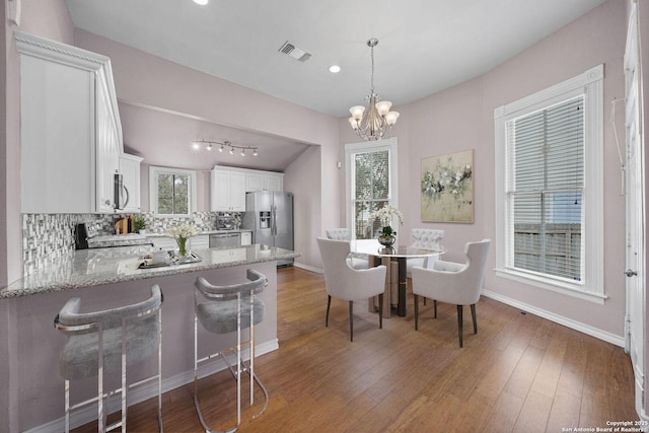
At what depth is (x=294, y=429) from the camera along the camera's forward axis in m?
1.47

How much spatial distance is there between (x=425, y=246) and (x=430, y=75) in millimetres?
2561

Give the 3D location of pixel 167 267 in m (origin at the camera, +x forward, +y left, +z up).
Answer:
(1.66, 1.06, -0.34)

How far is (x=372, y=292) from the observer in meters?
2.64

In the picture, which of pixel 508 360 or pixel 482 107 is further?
pixel 482 107

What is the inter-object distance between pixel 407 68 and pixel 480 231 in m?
2.61

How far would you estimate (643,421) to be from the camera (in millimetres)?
1328

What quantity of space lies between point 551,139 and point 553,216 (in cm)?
92

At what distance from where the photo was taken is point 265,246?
245 cm

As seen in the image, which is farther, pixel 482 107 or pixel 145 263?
pixel 482 107

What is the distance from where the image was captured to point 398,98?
4.41m

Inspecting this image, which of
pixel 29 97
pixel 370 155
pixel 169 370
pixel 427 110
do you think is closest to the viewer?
pixel 29 97

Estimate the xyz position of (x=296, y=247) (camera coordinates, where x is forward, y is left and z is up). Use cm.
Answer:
(597, 68, -76)

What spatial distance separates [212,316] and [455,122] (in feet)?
14.0

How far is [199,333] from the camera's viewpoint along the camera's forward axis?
194 centimetres

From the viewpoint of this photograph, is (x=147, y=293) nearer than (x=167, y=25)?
Yes

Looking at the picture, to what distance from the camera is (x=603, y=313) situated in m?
2.42

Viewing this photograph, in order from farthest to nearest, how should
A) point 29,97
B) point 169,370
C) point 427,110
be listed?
point 427,110
point 169,370
point 29,97

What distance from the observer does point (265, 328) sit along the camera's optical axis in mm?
2279

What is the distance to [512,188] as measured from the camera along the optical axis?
3340 millimetres

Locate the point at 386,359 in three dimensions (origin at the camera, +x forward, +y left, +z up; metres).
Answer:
(2.16, -0.55, -1.26)

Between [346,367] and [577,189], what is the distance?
309 cm

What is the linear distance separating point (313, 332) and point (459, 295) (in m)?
1.54
